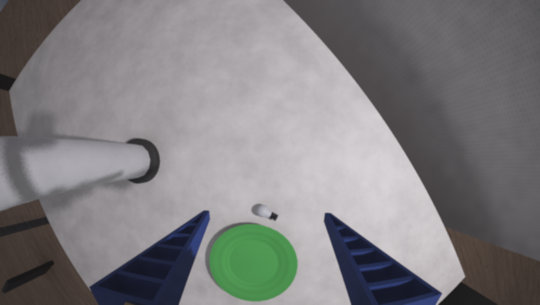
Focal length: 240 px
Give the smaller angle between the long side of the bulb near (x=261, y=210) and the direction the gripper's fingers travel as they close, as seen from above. 26 deg
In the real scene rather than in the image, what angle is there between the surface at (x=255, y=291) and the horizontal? 20 deg
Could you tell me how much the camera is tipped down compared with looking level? 88 deg
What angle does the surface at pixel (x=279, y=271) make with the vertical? 66 deg
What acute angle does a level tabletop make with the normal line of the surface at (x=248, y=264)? 90 deg
